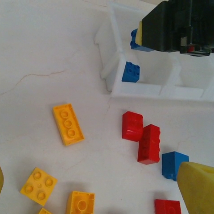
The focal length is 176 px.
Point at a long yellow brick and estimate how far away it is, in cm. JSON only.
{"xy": [68, 124], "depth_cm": 27.9}
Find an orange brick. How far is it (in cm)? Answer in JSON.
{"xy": [79, 205], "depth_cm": 22.6}
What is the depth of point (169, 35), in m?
0.216
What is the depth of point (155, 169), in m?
0.309
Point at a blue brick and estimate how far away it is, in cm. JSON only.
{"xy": [174, 164], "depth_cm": 29.1}
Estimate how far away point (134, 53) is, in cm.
41.5
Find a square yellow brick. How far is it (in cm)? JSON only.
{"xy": [38, 186], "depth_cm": 20.0}
